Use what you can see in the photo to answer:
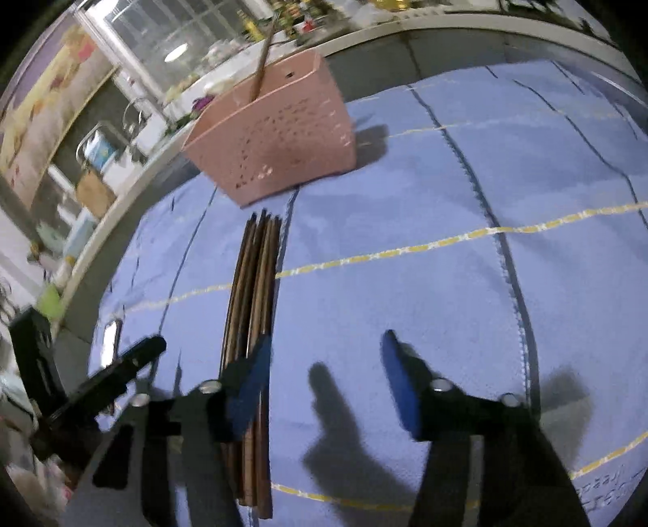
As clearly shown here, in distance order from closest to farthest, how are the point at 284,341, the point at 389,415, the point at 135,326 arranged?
the point at 389,415 → the point at 284,341 → the point at 135,326

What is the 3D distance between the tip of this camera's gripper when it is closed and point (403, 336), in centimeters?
4.2

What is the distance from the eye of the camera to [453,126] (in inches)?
7.84

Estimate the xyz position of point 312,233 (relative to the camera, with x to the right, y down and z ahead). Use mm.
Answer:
(-12, -36, 203)

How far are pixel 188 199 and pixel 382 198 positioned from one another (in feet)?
1.250

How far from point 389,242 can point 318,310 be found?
6.7 centimetres

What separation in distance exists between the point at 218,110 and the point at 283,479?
0.373m

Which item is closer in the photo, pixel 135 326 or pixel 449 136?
pixel 449 136

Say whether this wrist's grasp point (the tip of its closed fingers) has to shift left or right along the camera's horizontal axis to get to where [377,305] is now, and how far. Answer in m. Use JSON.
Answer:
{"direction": "right", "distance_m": 0.030}

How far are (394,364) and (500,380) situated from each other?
0.061 meters

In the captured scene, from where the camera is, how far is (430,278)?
140mm

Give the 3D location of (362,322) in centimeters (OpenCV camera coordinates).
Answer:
(2.2, 2.7, 14.7)

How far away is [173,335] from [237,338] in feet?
0.355

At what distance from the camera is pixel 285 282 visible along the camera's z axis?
0.190 meters

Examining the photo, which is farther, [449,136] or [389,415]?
[449,136]

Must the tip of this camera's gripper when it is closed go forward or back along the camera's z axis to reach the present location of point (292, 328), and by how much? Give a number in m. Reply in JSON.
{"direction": "forward", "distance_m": 0.038}

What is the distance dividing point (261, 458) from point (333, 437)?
0.175ft

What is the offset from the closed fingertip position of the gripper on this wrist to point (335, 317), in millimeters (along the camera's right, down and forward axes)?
(4, -11, 28)

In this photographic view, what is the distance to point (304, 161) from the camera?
0.219 m

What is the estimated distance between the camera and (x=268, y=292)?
187 mm

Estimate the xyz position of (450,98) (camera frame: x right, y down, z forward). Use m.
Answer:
(0.163, -0.234, 0.233)

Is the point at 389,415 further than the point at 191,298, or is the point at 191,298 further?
the point at 191,298

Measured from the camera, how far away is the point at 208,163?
0.221 m

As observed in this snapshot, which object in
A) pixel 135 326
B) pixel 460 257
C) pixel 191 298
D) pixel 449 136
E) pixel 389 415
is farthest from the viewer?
pixel 135 326

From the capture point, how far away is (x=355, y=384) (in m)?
0.130

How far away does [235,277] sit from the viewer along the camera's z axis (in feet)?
0.686

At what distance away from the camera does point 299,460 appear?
0.393ft
